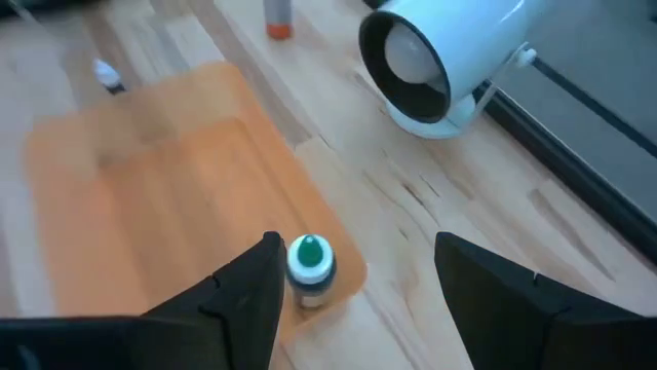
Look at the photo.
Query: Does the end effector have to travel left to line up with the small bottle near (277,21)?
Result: Yes
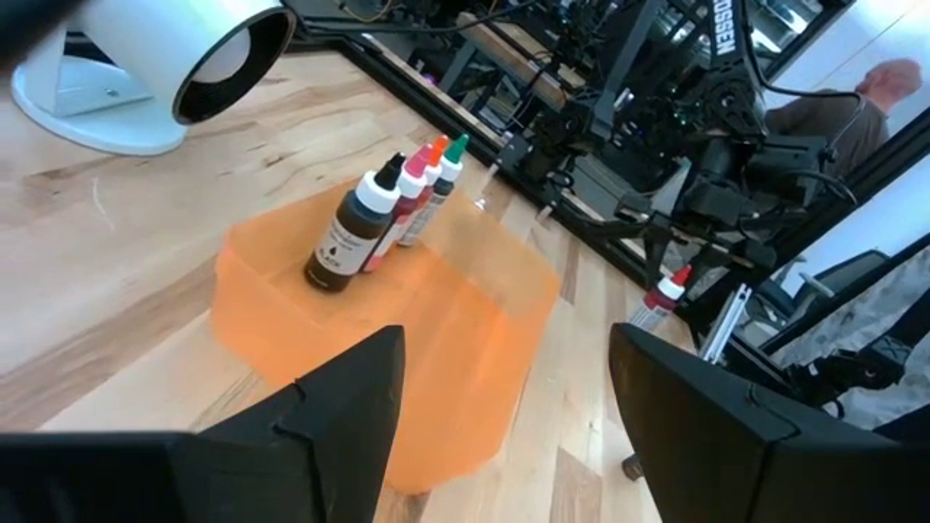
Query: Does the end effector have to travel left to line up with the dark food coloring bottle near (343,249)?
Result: Yes
